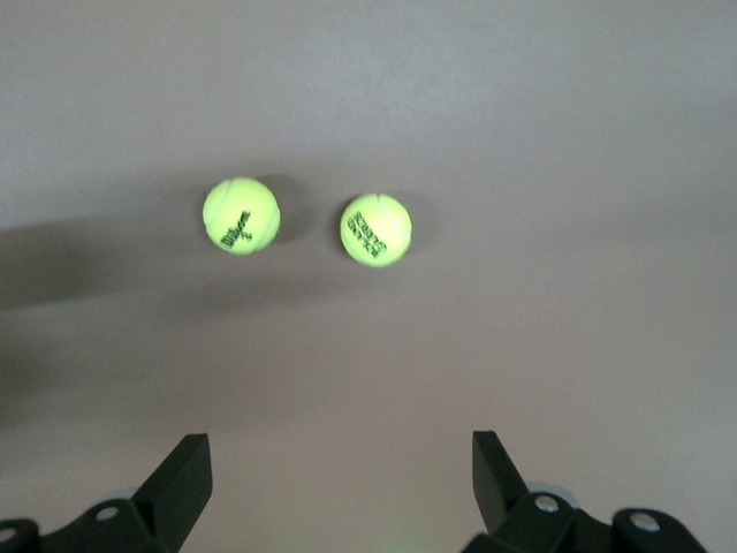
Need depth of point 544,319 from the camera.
52.2 cm.
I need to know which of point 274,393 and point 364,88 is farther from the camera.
Point 274,393.
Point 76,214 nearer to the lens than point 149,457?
Yes.
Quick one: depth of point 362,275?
48.0 cm.
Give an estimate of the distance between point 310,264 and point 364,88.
18.2 cm.
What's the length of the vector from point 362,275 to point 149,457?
33.3 cm.
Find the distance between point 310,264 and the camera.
46.9 cm.
